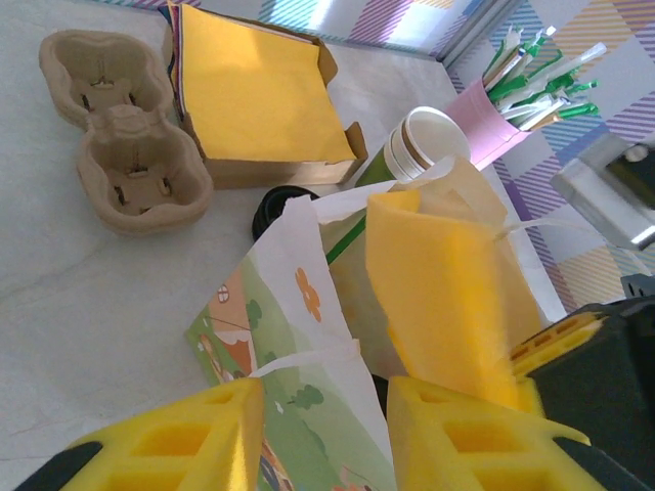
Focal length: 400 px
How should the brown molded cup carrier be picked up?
Grip it gently by its rim so the molded pulp does not bend or get crushed.

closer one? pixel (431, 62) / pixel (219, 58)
Pixel (219, 58)

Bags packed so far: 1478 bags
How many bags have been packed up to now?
So far, 1478 bags have been packed.

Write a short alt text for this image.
Robot grippers working among takeout packaging and cups on a pale table.

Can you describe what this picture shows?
Yellow gripper fingers reach over a pale tabletop holding a printed paper bag, a molded cup carrier, an open cardboard box with a yellow sheet on top, stacked paper cups and a pink container of wrapped straws, while another yellow and black gripper is at the right.

